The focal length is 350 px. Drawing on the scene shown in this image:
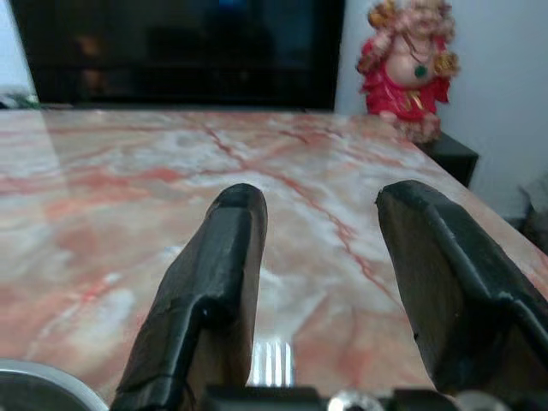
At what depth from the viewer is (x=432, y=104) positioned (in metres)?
1.140

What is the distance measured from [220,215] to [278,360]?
0.171 metres

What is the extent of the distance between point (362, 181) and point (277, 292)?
0.244 m

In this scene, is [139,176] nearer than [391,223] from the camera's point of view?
No

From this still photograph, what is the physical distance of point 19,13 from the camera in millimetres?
1048

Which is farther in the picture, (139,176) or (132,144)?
(132,144)

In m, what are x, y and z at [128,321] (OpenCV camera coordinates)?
(-0.101, 0.082, 0.240)

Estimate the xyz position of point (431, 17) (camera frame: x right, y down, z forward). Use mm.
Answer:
(479, -565, 1031)

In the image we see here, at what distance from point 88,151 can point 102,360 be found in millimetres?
413

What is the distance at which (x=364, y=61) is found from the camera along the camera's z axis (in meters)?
1.070

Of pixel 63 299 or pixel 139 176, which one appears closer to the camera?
pixel 63 299

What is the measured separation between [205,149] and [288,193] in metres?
0.199

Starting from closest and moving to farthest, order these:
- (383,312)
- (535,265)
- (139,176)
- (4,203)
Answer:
(383,312)
(535,265)
(4,203)
(139,176)

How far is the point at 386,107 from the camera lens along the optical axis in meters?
1.126

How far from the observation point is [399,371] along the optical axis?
0.210 m

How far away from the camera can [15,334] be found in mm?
228

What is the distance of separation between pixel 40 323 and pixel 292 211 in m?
0.241

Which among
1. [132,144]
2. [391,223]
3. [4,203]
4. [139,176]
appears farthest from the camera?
[132,144]

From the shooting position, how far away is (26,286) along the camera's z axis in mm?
268

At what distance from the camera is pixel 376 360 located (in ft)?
0.708

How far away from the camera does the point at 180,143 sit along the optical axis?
1.895 ft

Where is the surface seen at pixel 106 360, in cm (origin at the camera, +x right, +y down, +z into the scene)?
(-10.2, 9.7, 21.2)

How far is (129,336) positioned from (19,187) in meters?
0.305
